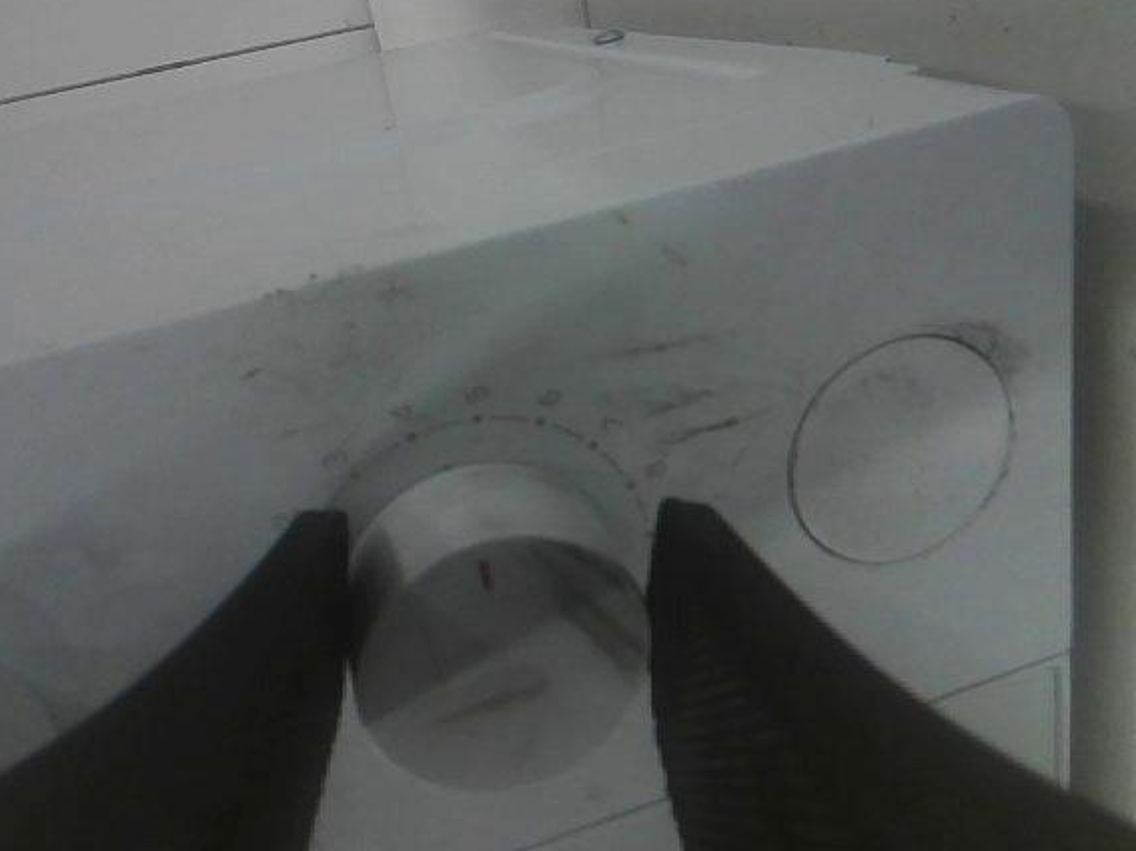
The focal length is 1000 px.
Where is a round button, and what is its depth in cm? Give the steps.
Location: (902, 445)
Endpoints: (798, 518), (1000, 383)
Size in pixels = sqrt((1000 - 798)**2 + (518 - 383)**2) = 243 px
True size ~ 3.5 cm
Depth = focal length * true size / size in pixels = 1000 * 3.5 / 243 = 14.4 cm
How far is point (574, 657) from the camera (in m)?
0.121
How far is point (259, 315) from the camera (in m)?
0.116
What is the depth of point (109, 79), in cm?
73.7
